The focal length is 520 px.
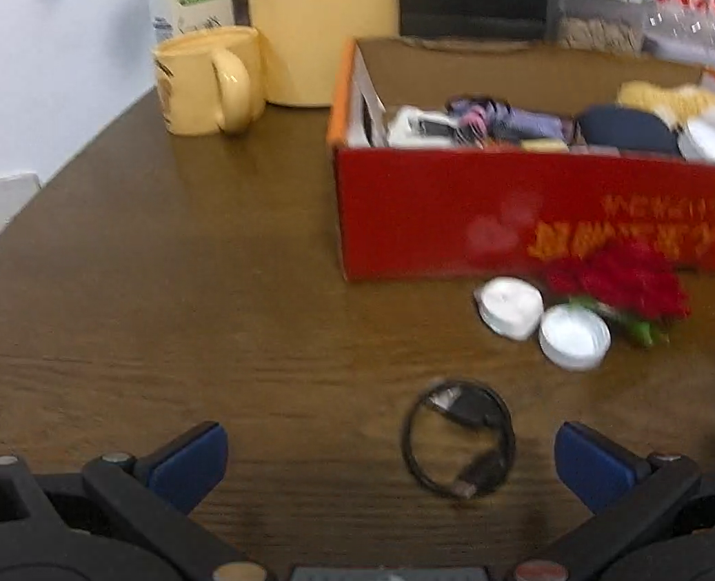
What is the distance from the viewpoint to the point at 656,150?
0.880 ft

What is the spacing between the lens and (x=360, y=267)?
9.41 inches

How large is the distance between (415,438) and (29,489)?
0.133 meters

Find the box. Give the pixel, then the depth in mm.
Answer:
[569, 223], 217 mm

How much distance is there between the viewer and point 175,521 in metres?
0.072

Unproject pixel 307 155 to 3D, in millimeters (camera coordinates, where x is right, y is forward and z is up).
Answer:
(-37, 364, 98)

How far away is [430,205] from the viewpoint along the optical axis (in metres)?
0.214

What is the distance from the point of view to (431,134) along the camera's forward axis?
330 millimetres

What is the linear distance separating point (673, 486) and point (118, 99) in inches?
32.72

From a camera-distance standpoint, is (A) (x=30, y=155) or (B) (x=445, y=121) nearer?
(B) (x=445, y=121)

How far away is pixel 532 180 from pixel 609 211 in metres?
0.043

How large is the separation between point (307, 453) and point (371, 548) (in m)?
0.043

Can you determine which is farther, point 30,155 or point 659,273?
point 30,155

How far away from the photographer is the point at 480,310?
0.727 ft

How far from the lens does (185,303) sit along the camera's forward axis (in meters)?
0.243

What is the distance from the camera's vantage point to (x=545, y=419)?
18.0cm

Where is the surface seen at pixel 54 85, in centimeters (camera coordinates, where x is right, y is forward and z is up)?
(-49.7, 68.5, 33.2)

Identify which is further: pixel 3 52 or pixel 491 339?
pixel 3 52
